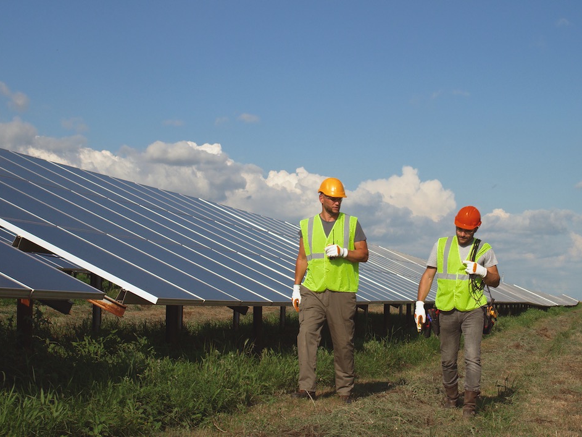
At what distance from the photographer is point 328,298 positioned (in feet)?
24.8

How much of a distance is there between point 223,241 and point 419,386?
19.4 ft

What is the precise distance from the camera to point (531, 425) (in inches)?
260

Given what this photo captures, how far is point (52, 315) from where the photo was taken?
16.9m

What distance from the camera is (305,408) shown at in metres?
7.07

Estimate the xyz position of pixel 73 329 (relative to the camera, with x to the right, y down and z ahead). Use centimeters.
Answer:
(-314, 160, 1043)

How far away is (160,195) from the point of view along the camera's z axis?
1657 centimetres

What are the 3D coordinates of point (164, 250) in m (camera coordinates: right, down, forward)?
(-1.79, 0.46, 10.23)

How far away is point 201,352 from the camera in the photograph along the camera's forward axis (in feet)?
28.4

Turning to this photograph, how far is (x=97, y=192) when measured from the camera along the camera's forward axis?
42.5 feet

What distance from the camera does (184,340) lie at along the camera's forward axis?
9.92m

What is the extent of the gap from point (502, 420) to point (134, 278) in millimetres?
4074

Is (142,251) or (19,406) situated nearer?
(19,406)

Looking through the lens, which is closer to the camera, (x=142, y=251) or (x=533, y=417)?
(x=533, y=417)

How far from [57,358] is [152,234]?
157 inches

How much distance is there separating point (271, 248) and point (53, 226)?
7138mm

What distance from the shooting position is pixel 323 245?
756cm

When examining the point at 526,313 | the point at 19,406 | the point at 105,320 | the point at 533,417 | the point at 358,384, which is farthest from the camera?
the point at 526,313

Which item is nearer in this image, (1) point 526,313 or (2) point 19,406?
(2) point 19,406

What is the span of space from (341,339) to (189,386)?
5.58 feet

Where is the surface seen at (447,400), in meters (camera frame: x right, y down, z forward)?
(1.65, 1.91, 7.44)

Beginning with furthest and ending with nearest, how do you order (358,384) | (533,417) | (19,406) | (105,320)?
(105,320) > (358,384) > (533,417) > (19,406)

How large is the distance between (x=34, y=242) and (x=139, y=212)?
477 cm
